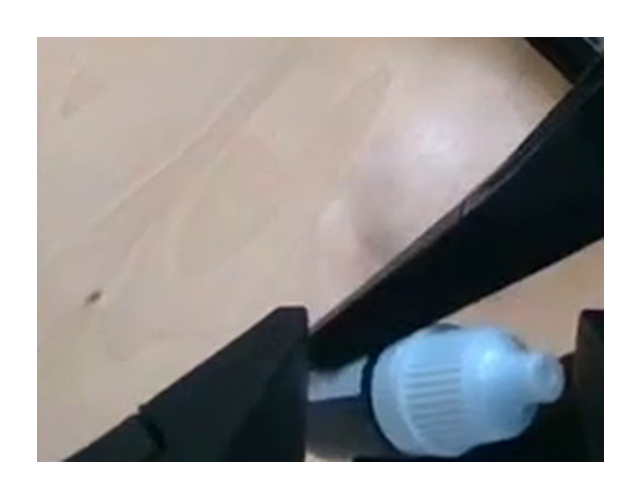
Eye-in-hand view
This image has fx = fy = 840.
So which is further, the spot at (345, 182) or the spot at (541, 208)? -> spot at (345, 182)
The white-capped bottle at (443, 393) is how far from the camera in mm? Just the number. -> 117
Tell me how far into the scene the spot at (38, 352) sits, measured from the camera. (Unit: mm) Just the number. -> 264
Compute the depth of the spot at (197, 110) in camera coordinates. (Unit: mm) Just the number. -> 334
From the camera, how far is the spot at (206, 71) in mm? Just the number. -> 344
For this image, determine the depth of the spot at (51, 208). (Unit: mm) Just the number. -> 286
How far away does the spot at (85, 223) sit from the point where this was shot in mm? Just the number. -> 289
